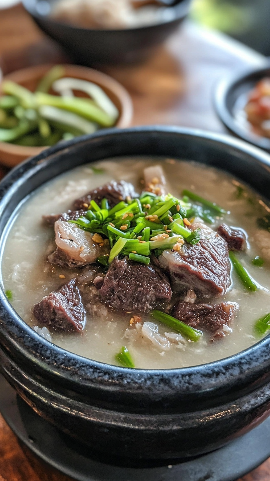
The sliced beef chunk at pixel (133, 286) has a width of 2.5cm.
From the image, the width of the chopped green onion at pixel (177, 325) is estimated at 0.5cm.
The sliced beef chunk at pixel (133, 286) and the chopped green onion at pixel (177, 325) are 3.0cm apart.
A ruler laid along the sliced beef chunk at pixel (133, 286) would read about 4.0cm.
